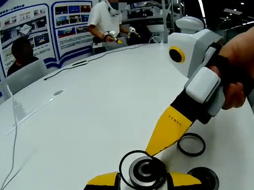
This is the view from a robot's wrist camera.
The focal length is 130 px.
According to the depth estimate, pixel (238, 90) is 0.11 m from the camera.
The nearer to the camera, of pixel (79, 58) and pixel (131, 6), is pixel (79, 58).
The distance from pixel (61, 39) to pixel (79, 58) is 0.56 m.
